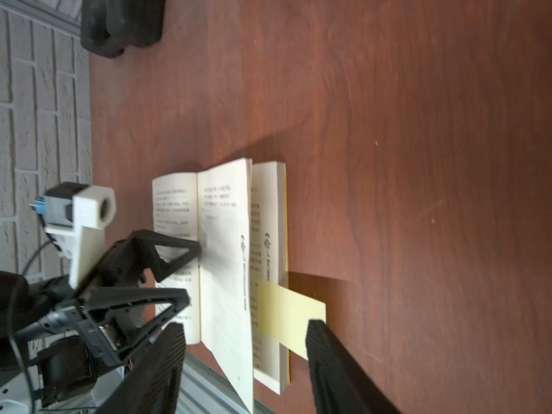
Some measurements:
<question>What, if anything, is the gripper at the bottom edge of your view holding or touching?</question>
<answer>Its fingers appear to be at the end of a pale yellow slip of paper, with one fingertip against it.</answer>
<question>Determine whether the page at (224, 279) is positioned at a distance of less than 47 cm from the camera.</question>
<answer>yes</answer>
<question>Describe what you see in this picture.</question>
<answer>A book with printed text lies open on a reddish-brown wooden surface with a pale yellow slip of paper sticking out of it, while a black robot gripper reaches over it from the left and two dark gripper fingers show at the bottom.</answer>
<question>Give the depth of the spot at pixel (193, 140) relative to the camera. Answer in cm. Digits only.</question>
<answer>31.7</answer>
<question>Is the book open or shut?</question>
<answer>It is open.</answer>
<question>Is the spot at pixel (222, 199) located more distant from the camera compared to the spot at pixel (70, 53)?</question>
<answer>no</answer>
